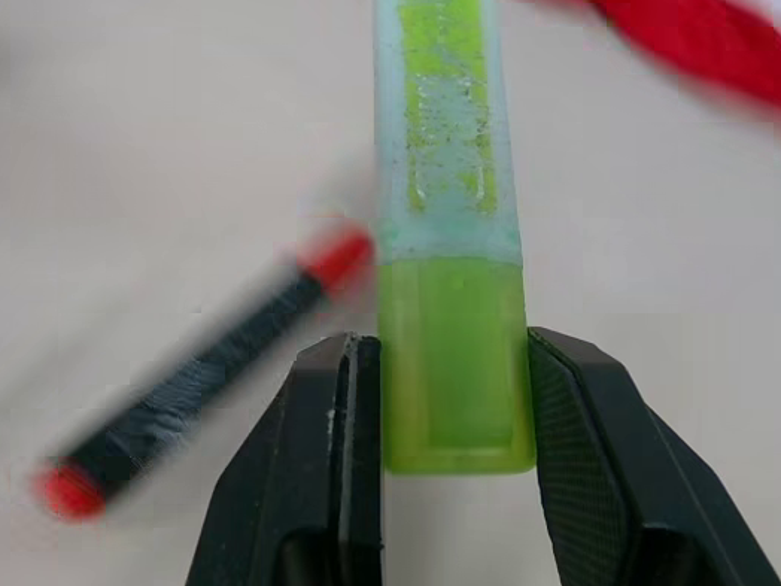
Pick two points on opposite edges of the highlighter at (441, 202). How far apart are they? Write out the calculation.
True size ≈ 2.3 cm
Edges: (378, 205), (514, 200)
Size in pixels = √((514 − 378)² + (205 − 200)²) = 136 px
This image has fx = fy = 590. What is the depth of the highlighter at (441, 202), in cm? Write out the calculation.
Depth = focal length × true size ÷ size in pixels = 590 × 2.3 ÷ 136 = 10.0 cm
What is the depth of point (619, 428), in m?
0.066
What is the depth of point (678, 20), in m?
0.441
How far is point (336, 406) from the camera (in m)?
0.070
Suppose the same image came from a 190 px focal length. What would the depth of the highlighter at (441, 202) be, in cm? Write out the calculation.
Depth = focal length × true size ÷ size in pixels = 190 × 2.3 ÷ 136 = 3.2 cm
